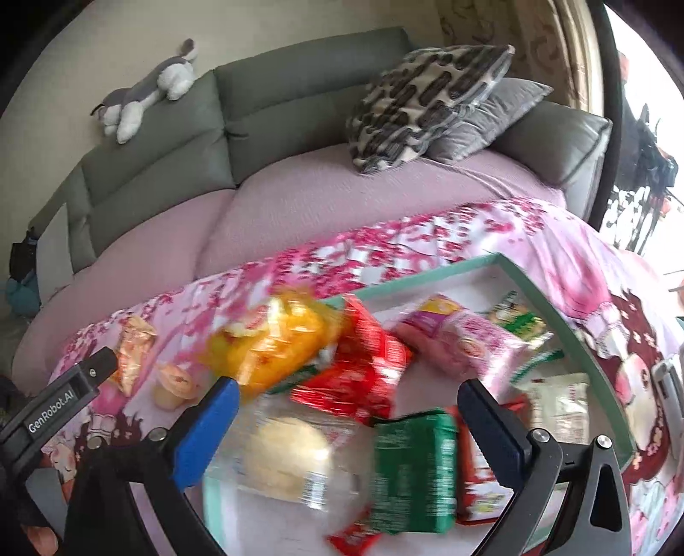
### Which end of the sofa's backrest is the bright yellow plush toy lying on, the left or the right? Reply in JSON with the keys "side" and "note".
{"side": "left", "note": "The plush toy on the backrest is grey and white, not bright yellow."}

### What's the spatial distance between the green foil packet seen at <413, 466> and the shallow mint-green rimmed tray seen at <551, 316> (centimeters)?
16.7

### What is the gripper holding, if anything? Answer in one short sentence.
The gripper does not appear to be holding anything, as its jaws are open above the snacks.

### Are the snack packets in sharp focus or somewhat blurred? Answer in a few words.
Somewhat blurred.

